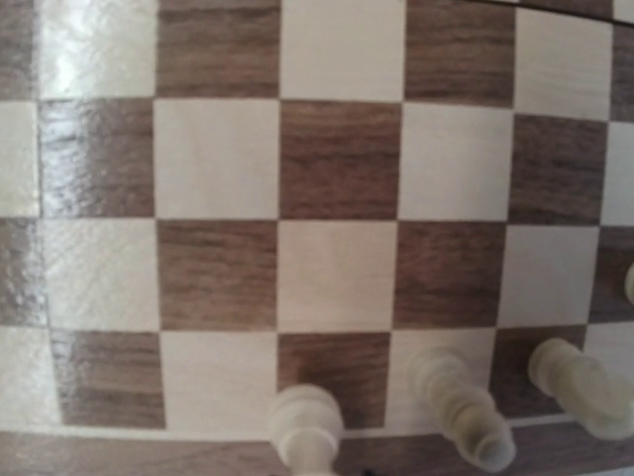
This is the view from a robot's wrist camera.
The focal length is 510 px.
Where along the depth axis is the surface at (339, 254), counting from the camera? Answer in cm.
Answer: Estimated at 12.9 cm.
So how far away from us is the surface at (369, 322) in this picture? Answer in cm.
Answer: 13.3 cm, roughly.
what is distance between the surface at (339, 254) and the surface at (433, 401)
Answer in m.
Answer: My estimate is 0.044 m.
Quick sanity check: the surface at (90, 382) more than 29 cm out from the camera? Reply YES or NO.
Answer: NO.
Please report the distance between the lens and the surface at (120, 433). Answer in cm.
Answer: 13.3 cm from the camera.
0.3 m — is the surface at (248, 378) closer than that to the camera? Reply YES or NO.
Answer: YES.
